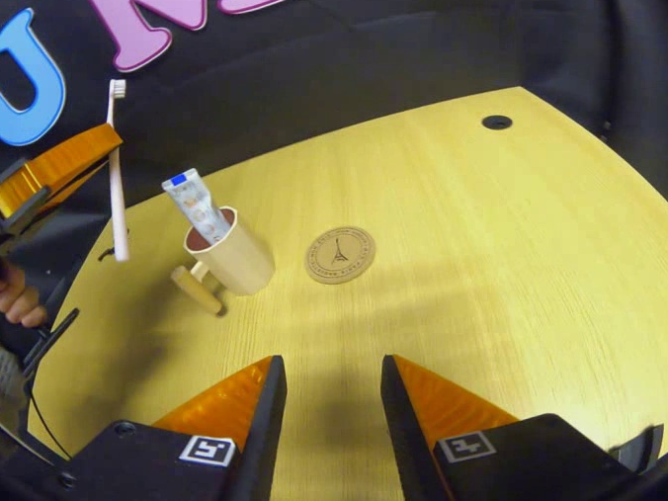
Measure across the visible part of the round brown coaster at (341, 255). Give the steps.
True size ~ 9.0 cm
Opposite edges: (305, 264), (374, 247)
Size in the image = sqrt((374 - 305)**2 + (264 - 247)**2) = 71 px
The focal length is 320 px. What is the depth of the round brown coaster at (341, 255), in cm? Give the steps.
Depth = focal length * true size / size in the image = 320 * 9.0 / 71 = 40.6 cm
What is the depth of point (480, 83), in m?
0.538
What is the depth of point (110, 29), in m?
0.334
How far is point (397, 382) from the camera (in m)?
0.114
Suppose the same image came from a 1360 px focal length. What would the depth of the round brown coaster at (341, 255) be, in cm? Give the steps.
Depth = focal length * true size / size in the image = 1360 * 9.0 / 71 = 172.4 cm
